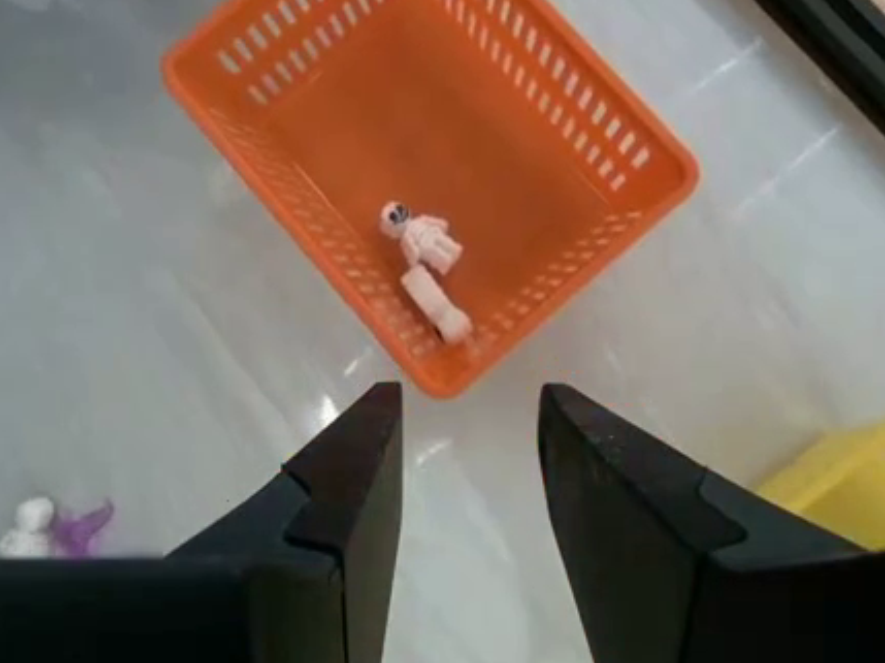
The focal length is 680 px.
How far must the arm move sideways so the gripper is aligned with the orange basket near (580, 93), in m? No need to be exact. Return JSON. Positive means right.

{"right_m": 0.04}

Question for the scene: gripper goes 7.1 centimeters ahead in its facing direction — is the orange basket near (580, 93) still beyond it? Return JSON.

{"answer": true}

